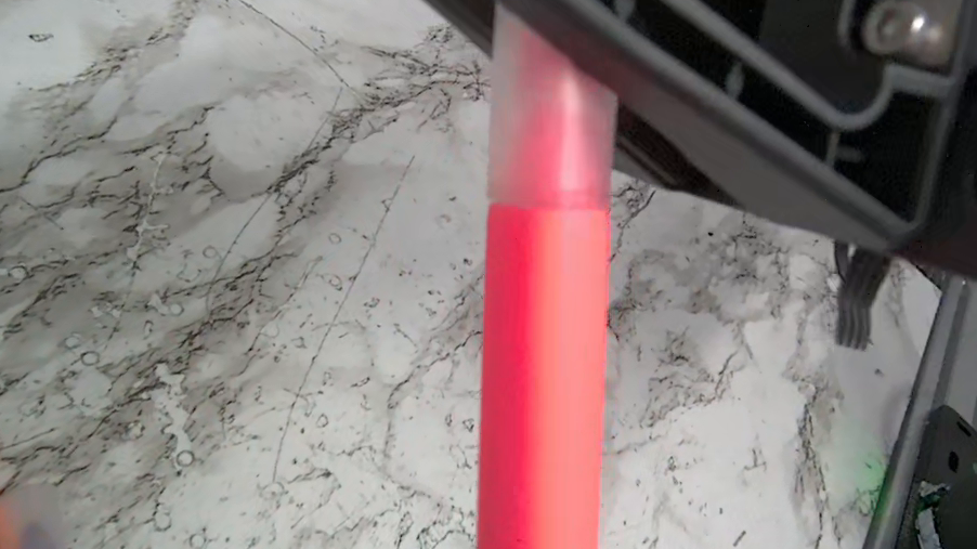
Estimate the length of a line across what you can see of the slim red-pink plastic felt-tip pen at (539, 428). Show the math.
Actual size ≈ 1.5 cm
Endpoints: (480, 426), (602, 431)
Size in the image = √((602 - 480)² + (431 - 426)²) = 122 px
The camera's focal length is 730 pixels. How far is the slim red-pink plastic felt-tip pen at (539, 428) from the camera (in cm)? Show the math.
Depth = focal length × actual size / size in the image = 730 × 1.5 / 122 = 9.0 cm
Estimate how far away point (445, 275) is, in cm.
34.6
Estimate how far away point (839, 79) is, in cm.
8.8
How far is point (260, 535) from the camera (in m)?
0.239
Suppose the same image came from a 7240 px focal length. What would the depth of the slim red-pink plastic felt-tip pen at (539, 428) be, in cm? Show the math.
Depth = focal length × actual size / size in the image = 7240 × 1.5 / 122 = 89.0 cm
